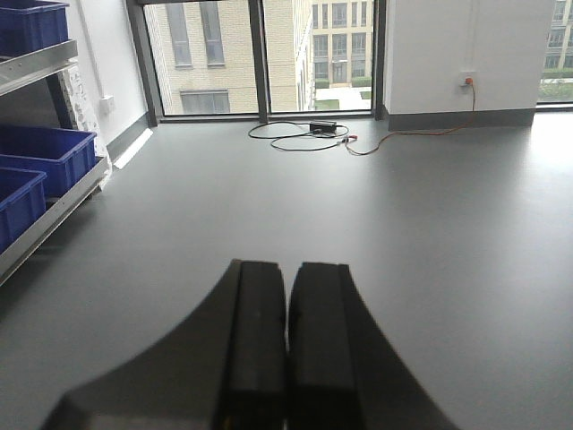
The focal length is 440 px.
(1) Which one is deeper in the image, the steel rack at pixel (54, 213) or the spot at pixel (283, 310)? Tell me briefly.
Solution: The steel rack at pixel (54, 213) is the more distant one.
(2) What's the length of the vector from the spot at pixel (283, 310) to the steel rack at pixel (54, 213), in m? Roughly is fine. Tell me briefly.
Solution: Just about 1.8 metres.
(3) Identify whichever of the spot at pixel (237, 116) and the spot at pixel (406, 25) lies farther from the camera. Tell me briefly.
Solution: I'd go with the spot at pixel (237, 116).
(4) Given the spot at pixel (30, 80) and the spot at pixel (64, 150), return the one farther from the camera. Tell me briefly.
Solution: Probably the spot at pixel (64, 150).
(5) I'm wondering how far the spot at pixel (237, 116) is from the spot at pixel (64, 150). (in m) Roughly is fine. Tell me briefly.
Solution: That's roughly 1.4 metres.
